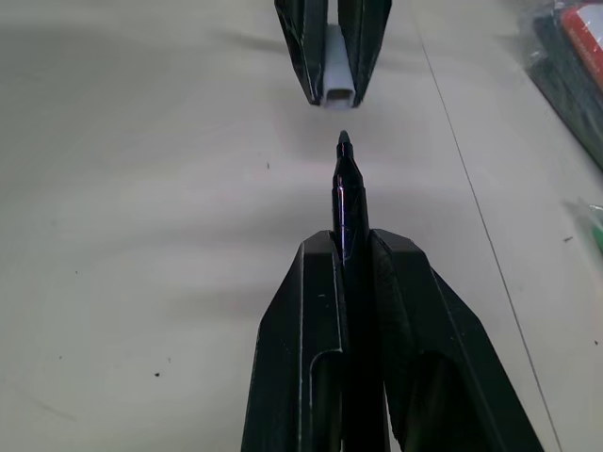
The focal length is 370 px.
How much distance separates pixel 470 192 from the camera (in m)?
0.291

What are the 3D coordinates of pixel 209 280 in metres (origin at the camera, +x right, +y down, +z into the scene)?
(-0.044, 0.028, 0.186)

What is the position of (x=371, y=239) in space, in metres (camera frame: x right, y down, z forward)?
(0.018, 0.003, 0.089)

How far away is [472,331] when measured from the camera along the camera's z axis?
0.062 m

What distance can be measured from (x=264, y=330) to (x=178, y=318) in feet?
0.404

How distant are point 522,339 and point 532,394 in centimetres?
3.4

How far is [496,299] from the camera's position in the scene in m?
0.253

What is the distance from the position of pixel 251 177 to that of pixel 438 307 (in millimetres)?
169

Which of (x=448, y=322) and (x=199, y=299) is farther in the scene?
(x=199, y=299)

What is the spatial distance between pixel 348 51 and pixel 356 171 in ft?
0.156

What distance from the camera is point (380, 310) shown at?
0.075 metres

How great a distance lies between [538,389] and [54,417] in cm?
26.6

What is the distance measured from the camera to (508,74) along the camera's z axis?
1.244 feet

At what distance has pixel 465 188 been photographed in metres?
0.290

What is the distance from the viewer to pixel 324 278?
71 mm

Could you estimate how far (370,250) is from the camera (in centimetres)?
8.8

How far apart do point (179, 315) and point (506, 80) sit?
1.264 feet

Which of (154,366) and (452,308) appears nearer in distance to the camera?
(452,308)

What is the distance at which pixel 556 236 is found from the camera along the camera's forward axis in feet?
0.993

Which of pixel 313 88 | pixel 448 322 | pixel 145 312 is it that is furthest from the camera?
pixel 145 312

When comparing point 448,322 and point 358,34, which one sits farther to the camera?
point 358,34

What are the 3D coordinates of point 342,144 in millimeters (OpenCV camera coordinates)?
(13, -24, 111)

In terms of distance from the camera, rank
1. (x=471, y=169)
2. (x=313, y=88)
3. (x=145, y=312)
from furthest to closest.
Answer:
(x=471, y=169) > (x=145, y=312) > (x=313, y=88)
